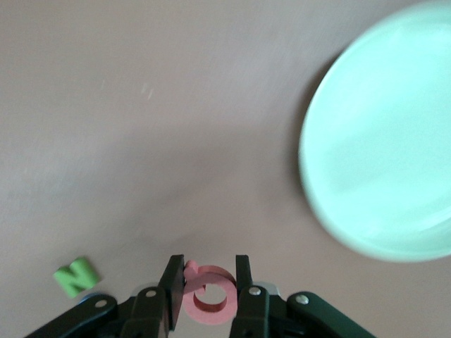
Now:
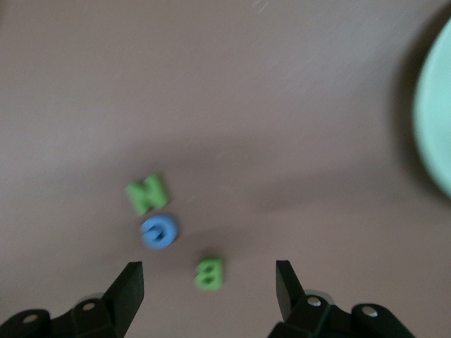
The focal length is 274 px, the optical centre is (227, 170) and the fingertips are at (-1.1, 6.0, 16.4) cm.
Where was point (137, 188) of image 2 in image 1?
[64, 273]
